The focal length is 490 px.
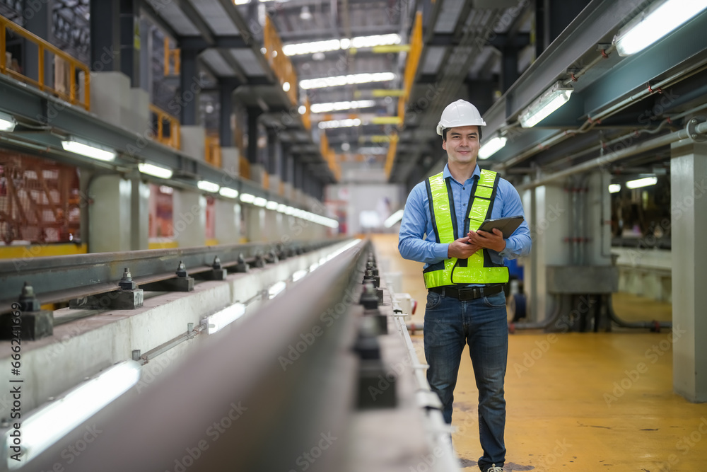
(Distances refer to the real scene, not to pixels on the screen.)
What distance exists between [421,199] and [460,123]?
1.25 ft

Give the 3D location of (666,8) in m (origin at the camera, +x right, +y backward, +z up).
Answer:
(1.44, -2.25, 1.05)

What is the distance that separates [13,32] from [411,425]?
12.4m

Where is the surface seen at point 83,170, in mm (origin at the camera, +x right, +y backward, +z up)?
(-4463, -8070, 1073)

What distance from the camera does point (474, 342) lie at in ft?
7.22

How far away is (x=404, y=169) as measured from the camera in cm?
2505

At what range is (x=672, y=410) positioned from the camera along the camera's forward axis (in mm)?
3799

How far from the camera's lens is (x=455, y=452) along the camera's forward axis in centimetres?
296

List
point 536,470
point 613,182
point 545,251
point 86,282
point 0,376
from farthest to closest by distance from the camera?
point 613,182, point 545,251, point 86,282, point 536,470, point 0,376

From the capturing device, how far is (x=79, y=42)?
595 inches

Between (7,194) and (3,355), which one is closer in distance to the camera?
(3,355)

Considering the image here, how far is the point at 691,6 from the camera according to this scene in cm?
216

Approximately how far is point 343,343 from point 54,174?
8.55 metres

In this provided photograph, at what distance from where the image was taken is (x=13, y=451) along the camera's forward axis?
6.57ft

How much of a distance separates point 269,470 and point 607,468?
112 inches

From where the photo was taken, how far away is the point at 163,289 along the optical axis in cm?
475

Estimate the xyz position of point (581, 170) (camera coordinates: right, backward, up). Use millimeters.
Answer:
(2717, -5828, 775)

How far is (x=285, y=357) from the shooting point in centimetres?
79

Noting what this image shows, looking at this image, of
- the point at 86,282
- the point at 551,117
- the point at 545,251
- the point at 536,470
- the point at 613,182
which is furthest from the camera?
the point at 613,182

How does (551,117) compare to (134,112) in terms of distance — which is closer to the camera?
(551,117)

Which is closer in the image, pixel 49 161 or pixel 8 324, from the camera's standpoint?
pixel 8 324

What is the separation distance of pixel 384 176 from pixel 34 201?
2877 cm

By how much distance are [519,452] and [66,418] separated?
8.38 ft
